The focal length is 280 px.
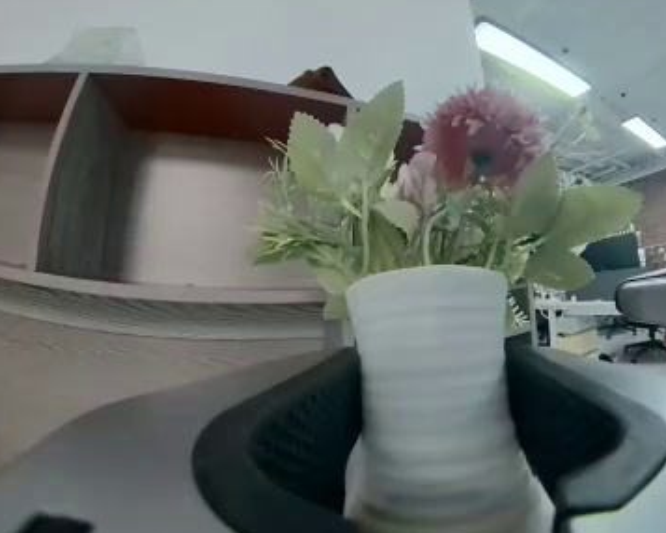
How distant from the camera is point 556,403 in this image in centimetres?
6.2

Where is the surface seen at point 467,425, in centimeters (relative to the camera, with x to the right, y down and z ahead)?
(4.3, 5.9, 8.9)

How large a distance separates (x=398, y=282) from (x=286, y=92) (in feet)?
1.003

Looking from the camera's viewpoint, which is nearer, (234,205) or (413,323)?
(413,323)

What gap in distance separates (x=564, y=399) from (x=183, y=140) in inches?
19.61

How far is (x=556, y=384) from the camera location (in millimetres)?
63

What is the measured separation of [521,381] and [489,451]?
1.22 inches

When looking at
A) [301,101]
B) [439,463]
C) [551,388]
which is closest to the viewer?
[551,388]

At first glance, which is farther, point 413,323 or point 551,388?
point 413,323

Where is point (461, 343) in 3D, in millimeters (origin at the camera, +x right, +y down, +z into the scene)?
(42, 28, 89)

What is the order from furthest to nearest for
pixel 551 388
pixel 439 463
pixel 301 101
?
1. pixel 301 101
2. pixel 439 463
3. pixel 551 388

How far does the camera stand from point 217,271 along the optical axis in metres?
0.409

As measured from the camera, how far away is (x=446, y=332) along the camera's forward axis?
9.0cm

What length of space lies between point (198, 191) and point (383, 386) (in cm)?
39.8

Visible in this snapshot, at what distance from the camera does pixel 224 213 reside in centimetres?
41.3

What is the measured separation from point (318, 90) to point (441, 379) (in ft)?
1.118

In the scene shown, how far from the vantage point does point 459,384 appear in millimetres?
87

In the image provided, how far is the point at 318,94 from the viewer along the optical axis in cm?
30.9

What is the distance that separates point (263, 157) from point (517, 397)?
436mm

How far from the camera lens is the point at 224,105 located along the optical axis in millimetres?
336

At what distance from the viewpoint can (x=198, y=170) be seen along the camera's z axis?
407 millimetres

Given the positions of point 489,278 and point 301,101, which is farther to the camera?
point 301,101

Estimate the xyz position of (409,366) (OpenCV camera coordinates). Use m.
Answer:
(0.025, 0.035, 0.095)
